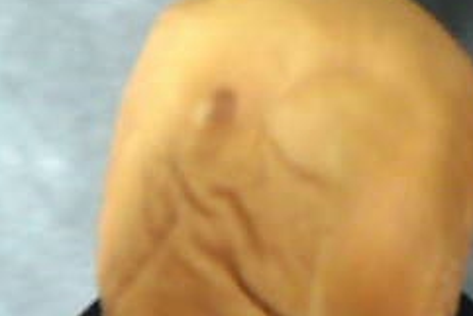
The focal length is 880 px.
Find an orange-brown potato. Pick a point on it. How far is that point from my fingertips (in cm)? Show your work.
Where the fingertips would meet: pixel (270, 307), depth ≈ 12.3 cm
Orange-brown potato: pixel (301, 167), depth ≈ 9.2 cm
Forward = object depth - fingertip depth = 9.2 - 12.3 = -3.1 cm
Right of the fingertips ≈ 0.3 cm
Down from the fingertips ≈ -2.2 cm
Straight-line distance = √(forward² + right² + down²) = √((-3.1)² + 0.3² + (-2.2)²) = 3.8 cm
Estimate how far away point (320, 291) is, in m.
0.09
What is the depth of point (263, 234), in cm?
9.1
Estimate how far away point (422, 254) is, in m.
0.09
